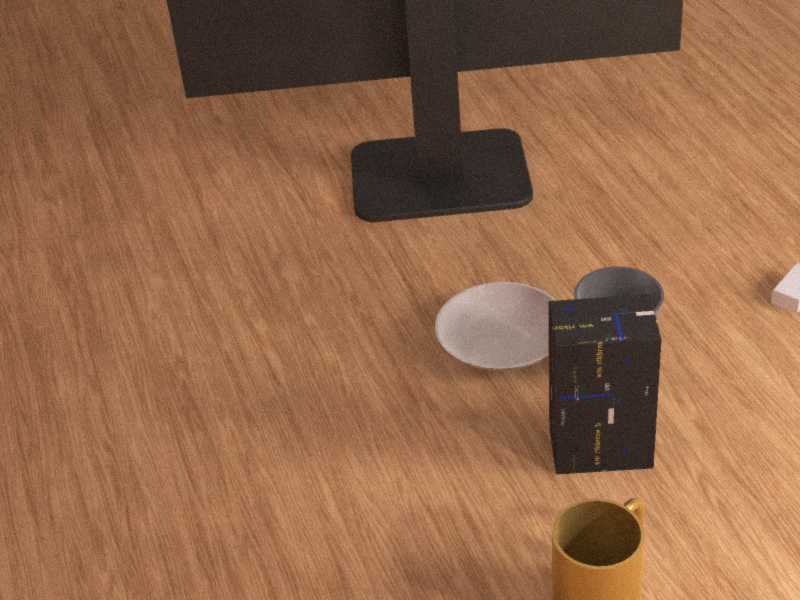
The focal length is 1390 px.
the mug at pixel (598, 545) distance to camera: 122 cm
3D dist the monitor at pixel (432, 61) to the block at pixel (788, 291): 48 cm
depth of the spot at (364, 197): 171 cm
the box at pixel (603, 383) depth estimate: 127 cm
lens-to-block at pixel (788, 291) distance: 149 cm
distance camera to the monitor at pixel (432, 61): 161 cm
measured depth of the spot at (425, 131): 167 cm
